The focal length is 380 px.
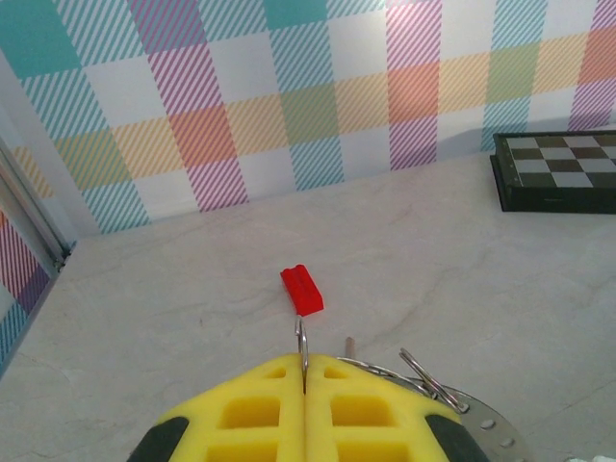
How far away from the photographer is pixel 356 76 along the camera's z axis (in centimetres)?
59.1

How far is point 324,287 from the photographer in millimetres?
456

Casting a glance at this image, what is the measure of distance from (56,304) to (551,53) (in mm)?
857

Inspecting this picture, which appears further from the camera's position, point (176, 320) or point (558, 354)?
point (176, 320)

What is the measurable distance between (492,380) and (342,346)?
13.8 cm

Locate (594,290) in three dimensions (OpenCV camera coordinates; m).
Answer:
(0.305, 0.061, 0.391)

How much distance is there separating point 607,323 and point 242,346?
0.360 meters

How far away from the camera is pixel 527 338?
0.357 metres

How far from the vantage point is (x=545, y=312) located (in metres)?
0.378

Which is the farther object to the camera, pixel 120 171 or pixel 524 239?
pixel 120 171

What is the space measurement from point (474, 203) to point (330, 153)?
24.5 cm

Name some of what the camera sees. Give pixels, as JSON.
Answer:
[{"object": "keyring", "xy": [428, 378]}]

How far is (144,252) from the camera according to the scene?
1.883 ft

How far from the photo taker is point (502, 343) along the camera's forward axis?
1.171 feet

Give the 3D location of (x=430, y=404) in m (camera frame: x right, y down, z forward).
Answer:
(0.023, 0.031, 0.067)

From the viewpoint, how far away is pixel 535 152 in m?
0.565

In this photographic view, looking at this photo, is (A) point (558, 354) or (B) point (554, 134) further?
(B) point (554, 134)

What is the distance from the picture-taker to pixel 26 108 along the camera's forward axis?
534 mm
